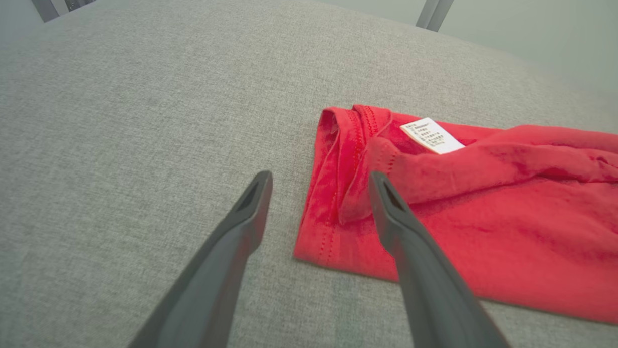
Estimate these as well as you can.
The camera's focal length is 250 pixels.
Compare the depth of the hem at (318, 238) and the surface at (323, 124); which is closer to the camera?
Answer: The hem at (318, 238).
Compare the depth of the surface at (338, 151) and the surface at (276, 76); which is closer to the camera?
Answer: The surface at (338, 151).
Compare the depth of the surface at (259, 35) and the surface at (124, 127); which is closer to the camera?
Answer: The surface at (124, 127).
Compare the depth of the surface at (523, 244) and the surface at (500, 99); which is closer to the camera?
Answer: The surface at (523, 244).
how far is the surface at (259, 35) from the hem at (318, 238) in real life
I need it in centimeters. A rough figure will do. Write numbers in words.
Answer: Twenty-two centimetres.
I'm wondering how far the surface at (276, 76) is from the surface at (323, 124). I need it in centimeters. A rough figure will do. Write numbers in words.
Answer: Seven centimetres.
